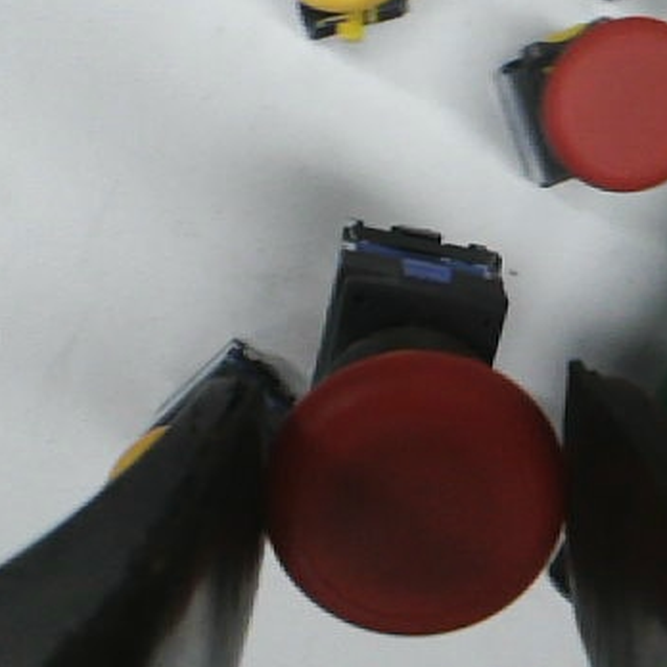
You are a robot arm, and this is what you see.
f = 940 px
For the red button at <416, 508>, the width is 4 cm.
Seen from the camera, the red button at <416, 508> lies at a depth of 12 cm.
